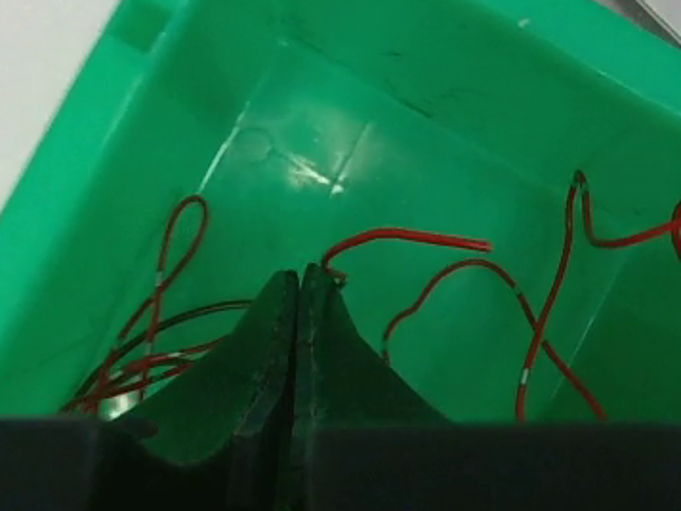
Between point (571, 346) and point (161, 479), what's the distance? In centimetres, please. ~15.3 cm.
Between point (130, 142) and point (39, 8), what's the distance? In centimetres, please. ~9.1 cm.
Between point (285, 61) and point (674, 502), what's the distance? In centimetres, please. ~15.4 cm.
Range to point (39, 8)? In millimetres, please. ~177 mm.
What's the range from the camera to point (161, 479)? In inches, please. ~1.7 in.
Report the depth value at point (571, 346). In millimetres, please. ~181 mm.
